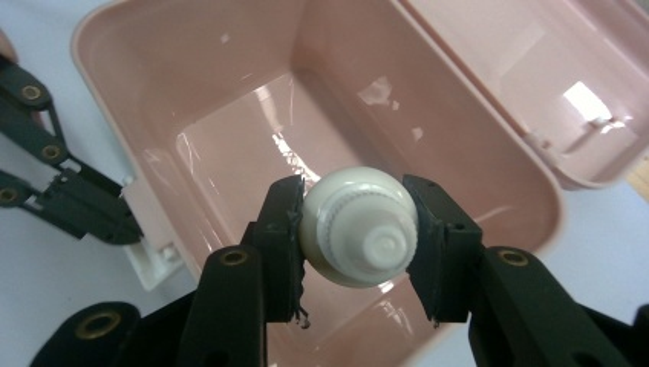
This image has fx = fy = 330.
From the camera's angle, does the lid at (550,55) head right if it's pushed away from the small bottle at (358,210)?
Yes
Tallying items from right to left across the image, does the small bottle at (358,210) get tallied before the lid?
No
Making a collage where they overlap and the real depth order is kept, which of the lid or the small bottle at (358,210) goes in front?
The small bottle
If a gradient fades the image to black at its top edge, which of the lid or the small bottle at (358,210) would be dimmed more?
The lid
